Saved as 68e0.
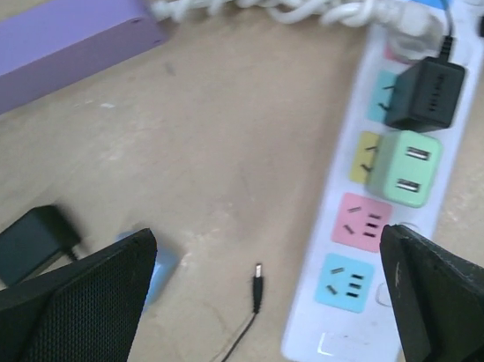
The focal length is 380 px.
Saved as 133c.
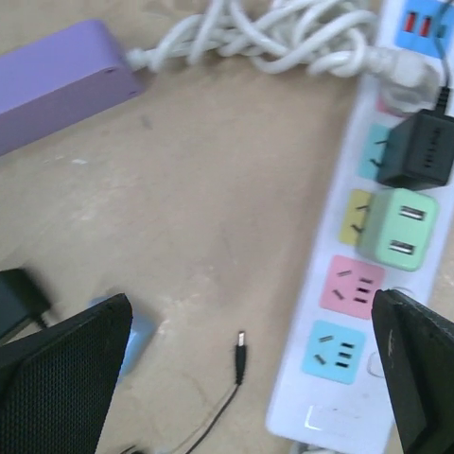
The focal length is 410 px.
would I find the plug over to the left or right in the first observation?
Right
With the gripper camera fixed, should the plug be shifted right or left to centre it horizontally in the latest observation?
Left
